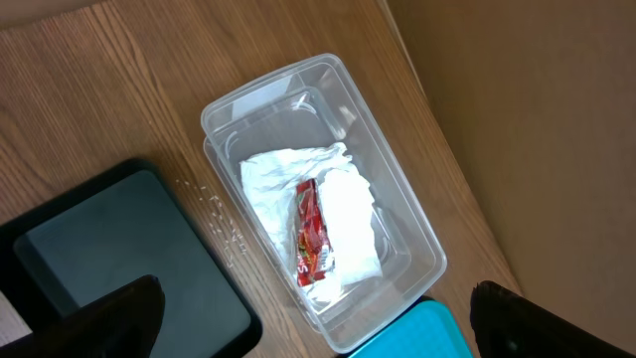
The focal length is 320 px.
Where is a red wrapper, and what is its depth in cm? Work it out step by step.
Pixel: (314, 245)
Opposite edges: (312, 179), (316, 280)
Apparent span = √((316 − 312)² + (280 − 179)²) = 101 px
True span ≈ 13.1 cm
Depth = focal length × true span ÷ apparent span = 320 × 13.1 ÷ 101 = 41.5 cm
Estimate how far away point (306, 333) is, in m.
0.452
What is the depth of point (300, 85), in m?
0.452
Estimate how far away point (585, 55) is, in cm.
34.5
